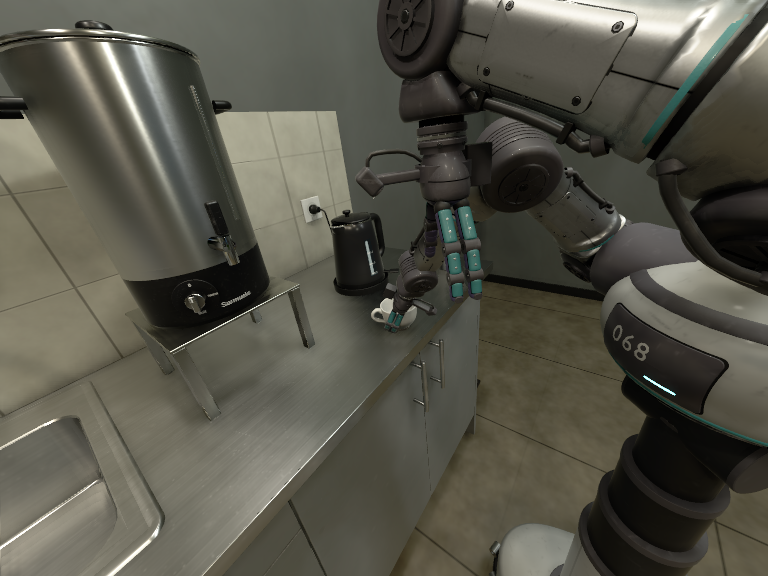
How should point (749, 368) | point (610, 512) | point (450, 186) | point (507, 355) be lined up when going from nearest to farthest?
point (450, 186)
point (749, 368)
point (610, 512)
point (507, 355)

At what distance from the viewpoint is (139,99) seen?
36.7 cm

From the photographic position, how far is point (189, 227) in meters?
0.44

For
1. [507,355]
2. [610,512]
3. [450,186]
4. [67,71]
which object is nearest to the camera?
[450,186]

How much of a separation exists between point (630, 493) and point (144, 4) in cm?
132.0

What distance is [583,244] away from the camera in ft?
1.31

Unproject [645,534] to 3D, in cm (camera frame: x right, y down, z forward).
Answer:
(39.5, 37.2, 43.4)

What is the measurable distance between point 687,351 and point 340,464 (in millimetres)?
548

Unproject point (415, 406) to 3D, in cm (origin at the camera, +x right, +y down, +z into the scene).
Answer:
(8.6, 32.5, 78.8)

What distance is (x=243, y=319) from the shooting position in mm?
826

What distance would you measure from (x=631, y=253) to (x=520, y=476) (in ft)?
4.01

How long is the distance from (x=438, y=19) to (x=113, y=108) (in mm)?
422

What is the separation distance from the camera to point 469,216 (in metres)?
0.22

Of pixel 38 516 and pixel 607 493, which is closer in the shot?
pixel 607 493

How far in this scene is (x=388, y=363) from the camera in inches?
23.24

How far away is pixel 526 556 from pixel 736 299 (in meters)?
0.91

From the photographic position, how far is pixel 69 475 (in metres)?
0.59

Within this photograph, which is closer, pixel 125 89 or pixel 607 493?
pixel 125 89

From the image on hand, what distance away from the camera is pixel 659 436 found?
38.4 cm

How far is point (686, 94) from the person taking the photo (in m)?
0.11

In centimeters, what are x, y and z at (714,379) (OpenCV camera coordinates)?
(28.6, 7.9, 24.9)

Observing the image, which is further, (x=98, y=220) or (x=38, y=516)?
(x=38, y=516)

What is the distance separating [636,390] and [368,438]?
483mm
